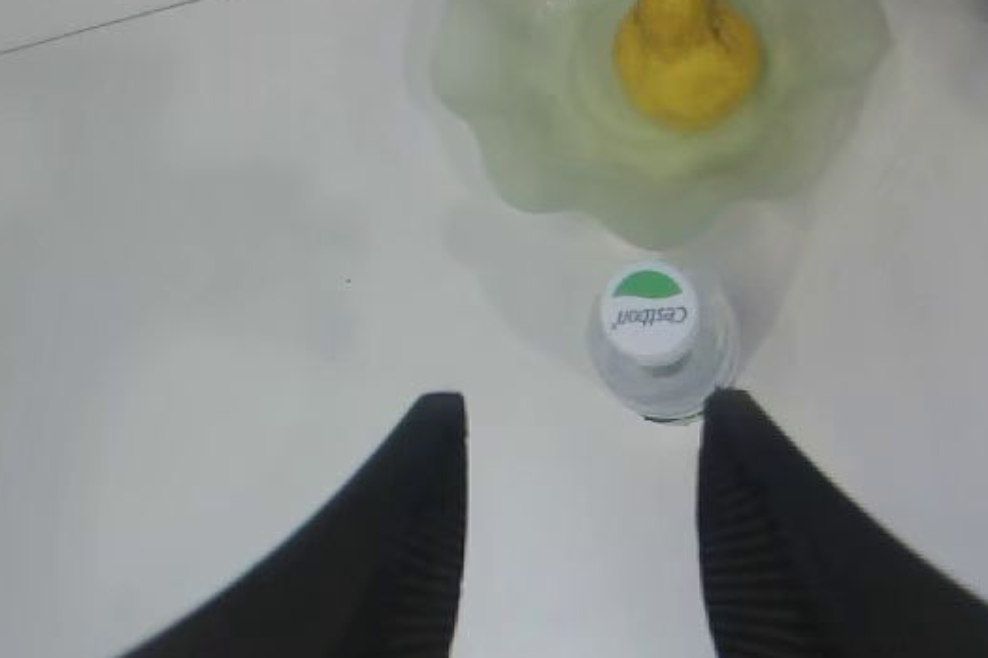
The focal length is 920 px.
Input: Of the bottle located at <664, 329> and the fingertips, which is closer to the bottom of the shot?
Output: The fingertips
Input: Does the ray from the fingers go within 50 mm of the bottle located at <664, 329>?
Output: No
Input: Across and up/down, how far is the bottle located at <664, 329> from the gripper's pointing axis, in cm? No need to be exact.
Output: Right 3 cm; down 6 cm
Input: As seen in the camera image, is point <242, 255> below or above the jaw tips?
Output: Above
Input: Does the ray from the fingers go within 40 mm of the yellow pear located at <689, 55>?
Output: No
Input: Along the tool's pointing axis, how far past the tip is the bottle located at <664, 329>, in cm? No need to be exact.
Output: 16 cm
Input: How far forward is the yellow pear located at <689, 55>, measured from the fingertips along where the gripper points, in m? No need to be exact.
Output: 0.33 m
